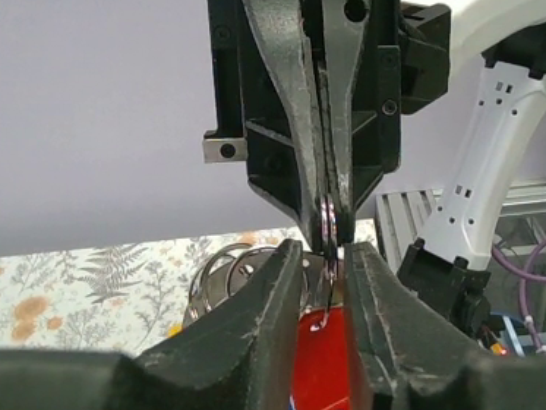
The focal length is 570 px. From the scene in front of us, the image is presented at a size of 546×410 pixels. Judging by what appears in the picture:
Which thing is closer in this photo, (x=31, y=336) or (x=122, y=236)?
(x=31, y=336)

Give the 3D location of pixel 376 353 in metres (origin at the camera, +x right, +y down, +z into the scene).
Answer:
(0.014, 0.020, 0.076)

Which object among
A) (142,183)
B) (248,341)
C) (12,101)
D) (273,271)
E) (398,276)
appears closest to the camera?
(248,341)

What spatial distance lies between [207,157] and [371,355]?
160 millimetres

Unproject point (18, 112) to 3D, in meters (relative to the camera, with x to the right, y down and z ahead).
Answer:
(-0.353, -0.130, 0.825)

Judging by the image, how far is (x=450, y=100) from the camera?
0.799m

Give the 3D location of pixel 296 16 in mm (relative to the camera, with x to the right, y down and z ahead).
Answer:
(7, -59, 176)

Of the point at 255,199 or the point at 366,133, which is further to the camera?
the point at 255,199

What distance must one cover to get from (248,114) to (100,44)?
62.4 cm

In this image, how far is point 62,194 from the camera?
35.47 inches

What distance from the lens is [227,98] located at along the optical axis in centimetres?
22.3

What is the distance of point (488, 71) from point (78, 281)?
619 millimetres

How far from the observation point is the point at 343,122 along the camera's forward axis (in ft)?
0.533

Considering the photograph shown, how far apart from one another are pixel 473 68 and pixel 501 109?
0.965 feet

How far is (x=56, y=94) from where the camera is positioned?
0.808 metres

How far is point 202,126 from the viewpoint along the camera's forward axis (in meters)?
0.828

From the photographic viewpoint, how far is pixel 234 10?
201 millimetres

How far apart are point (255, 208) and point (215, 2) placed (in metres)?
0.710

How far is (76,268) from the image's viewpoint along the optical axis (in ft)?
2.829

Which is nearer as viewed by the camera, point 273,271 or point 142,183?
point 273,271

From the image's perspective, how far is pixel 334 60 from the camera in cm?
17.2

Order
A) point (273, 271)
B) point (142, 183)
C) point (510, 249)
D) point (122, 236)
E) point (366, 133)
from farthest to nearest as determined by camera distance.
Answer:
point (122, 236)
point (142, 183)
point (510, 249)
point (366, 133)
point (273, 271)

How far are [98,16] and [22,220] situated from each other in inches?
14.40
